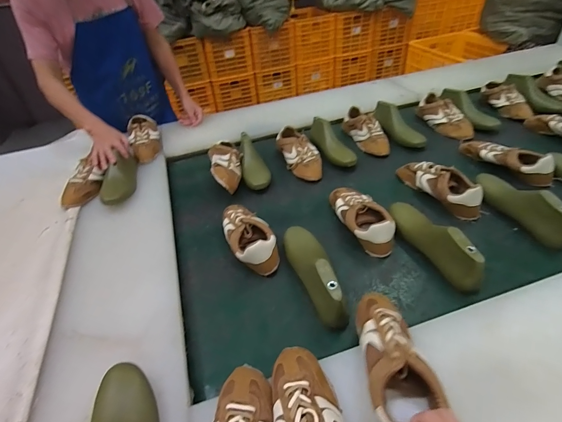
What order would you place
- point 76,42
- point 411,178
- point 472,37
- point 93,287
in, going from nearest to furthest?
point 93,287
point 411,178
point 76,42
point 472,37

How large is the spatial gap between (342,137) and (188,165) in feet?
1.866

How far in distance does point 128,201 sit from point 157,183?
116 millimetres

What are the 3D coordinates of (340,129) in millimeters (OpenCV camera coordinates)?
(228, -313, 1232)

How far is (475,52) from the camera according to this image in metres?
2.137

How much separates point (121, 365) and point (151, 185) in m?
0.579

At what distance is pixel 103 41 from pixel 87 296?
0.855 meters

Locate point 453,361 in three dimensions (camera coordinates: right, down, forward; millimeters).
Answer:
(274, 239, 512)

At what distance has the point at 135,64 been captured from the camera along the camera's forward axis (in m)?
1.146

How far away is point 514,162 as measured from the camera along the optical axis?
877 mm

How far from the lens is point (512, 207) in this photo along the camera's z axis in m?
0.765

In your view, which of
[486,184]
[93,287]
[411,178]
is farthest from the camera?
[411,178]

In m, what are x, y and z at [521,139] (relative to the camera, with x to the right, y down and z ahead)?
(0.791, -0.234, 1.071)

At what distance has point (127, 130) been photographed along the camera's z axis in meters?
1.162

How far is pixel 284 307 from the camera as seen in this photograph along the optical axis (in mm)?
649

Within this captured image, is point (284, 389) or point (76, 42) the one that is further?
point (76, 42)

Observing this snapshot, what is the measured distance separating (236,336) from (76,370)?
0.899ft

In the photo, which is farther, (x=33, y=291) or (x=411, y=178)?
(x=411, y=178)

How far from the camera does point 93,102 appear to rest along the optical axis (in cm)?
109.5

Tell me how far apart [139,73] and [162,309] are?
0.937 meters

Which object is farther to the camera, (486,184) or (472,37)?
(472,37)

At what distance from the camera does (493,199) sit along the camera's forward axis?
798mm

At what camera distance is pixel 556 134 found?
1.039m
